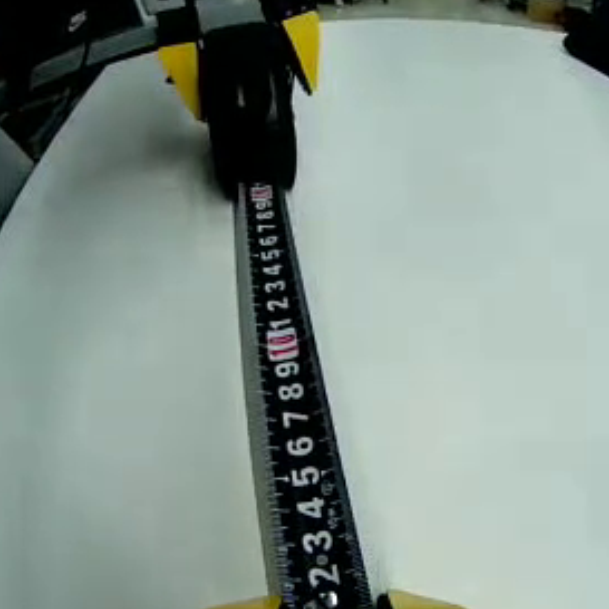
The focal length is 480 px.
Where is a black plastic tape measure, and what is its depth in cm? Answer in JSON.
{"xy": [324, 581], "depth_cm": 12.1}
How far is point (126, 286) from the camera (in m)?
0.206
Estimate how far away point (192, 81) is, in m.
0.209
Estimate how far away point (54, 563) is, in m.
0.133
